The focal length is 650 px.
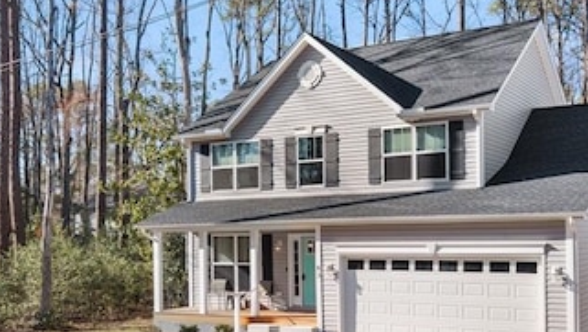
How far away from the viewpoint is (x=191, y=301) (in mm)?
15376

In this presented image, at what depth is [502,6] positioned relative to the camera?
31.7 m

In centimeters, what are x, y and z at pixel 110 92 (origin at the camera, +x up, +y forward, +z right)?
(378, 3385, -957)

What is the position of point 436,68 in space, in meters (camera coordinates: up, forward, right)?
(2.26, 15.72, 3.36)

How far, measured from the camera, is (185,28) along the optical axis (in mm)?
27572

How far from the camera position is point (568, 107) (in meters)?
15.6

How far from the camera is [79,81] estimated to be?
37.0 m

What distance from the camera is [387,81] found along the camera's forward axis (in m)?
15.2

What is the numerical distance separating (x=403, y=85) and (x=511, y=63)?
93.4 inches

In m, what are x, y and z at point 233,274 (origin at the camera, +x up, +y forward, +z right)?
(-2.56, 15.04, -1.43)

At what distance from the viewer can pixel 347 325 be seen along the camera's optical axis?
1262cm

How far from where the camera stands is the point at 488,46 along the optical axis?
622 inches

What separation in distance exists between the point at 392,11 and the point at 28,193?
21158 mm

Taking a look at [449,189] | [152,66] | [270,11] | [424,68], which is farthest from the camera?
[270,11]

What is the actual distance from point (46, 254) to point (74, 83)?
22.6 meters

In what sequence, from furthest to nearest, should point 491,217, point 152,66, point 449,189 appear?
point 152,66 → point 449,189 → point 491,217

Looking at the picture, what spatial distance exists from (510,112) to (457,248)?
4.51 m

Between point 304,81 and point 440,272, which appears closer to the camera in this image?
point 440,272

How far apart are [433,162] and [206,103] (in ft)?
59.2

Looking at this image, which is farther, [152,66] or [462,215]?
[152,66]

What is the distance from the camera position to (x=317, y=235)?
1296 centimetres

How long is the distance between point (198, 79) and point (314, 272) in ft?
59.2
